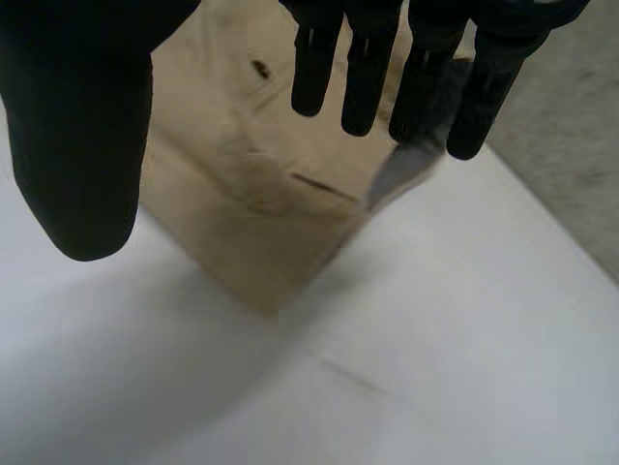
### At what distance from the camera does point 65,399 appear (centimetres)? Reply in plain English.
The distance from the camera to point 65,399 is 13.8 centimetres.

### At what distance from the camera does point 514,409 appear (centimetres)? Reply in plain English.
The distance from the camera to point 514,409 is 25.1 centimetres.

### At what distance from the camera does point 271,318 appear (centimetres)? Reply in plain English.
The distance from the camera to point 271,318 is 20.0 centimetres.

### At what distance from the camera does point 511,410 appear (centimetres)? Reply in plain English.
The distance from the camera to point 511,410 is 24.9 centimetres.

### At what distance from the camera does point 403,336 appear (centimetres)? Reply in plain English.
The distance from the camera to point 403,336 is 24.0 centimetres.

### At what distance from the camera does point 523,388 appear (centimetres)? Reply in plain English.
The distance from the camera to point 523,388 is 26.9 centimetres.

